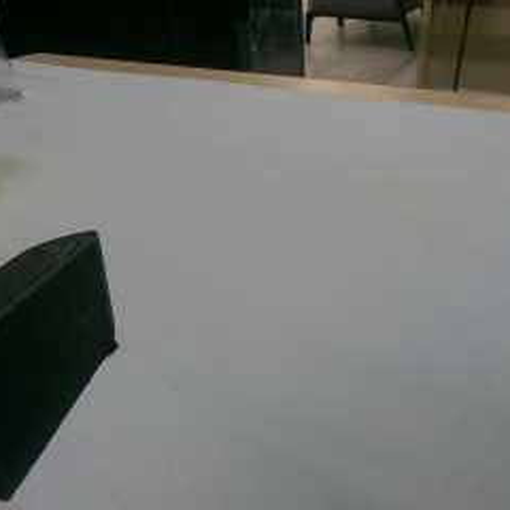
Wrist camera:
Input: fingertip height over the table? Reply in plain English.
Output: The tips are 73mm up.
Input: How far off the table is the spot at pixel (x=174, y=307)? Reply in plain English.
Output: Its height is 0mm.
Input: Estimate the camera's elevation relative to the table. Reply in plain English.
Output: The camera is at 147mm.
